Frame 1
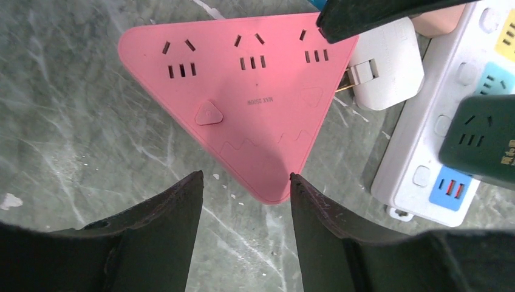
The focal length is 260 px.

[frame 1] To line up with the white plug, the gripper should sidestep right.
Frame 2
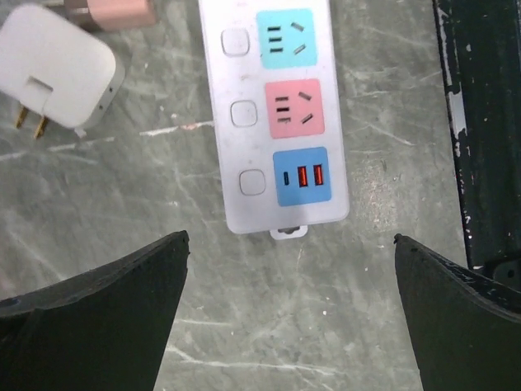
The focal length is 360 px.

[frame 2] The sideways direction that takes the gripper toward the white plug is left.
